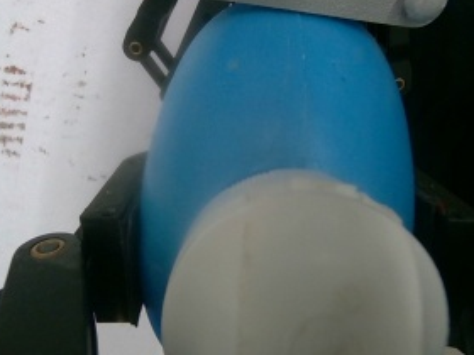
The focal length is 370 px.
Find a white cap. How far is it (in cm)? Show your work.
Position in the image: (305, 276)
Edges: (176, 262), (432, 262)
Size in the image = 432 - 176 = 256 px
Physical size ≈ 4.1 cm
Distance from the camera = focal length × physical size / size in the image = 370 × 4.1 / 256 = 5.9 cm
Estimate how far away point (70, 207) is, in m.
0.304
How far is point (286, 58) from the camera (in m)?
0.079
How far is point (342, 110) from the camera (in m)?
0.075
